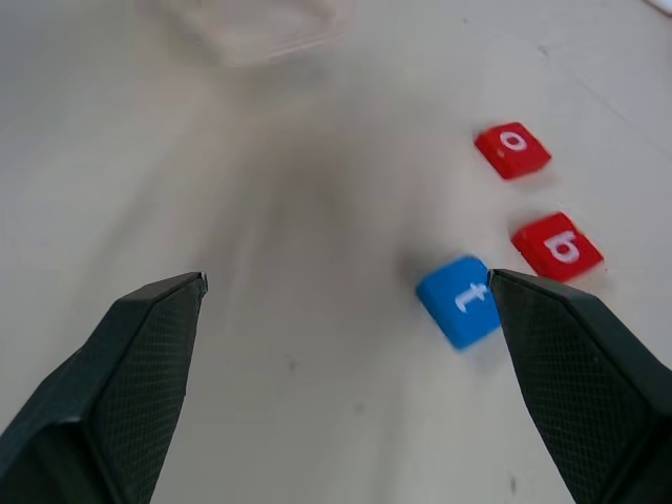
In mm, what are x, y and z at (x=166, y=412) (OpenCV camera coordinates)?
(-30, 30, 76)

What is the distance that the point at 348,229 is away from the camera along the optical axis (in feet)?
0.638

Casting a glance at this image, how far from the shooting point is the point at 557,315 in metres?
0.075

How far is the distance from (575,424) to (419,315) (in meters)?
0.106

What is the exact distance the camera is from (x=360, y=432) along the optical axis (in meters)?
0.148

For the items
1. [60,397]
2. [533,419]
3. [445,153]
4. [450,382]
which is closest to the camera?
[60,397]

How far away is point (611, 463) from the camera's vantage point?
0.204 feet

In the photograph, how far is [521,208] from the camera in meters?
0.216

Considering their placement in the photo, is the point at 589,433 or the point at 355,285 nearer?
the point at 589,433

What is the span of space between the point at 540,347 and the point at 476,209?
0.459ft

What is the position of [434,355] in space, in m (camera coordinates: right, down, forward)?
(0.042, 0.042, 0.168)

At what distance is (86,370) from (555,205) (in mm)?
226

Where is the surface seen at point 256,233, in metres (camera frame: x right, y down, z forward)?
(-0.033, -0.008, 0.188)

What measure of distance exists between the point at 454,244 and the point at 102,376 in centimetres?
16.7

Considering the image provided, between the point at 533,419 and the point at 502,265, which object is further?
the point at 502,265

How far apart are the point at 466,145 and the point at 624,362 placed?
0.196m

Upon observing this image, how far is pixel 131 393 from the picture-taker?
0.213 ft

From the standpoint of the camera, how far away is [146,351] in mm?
70

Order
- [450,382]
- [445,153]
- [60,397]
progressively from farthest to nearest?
[445,153] > [450,382] > [60,397]

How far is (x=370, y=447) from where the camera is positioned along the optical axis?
146 mm

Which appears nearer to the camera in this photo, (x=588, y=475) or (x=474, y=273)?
(x=588, y=475)

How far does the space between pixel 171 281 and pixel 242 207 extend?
10.4cm

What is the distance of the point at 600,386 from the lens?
6.5 centimetres
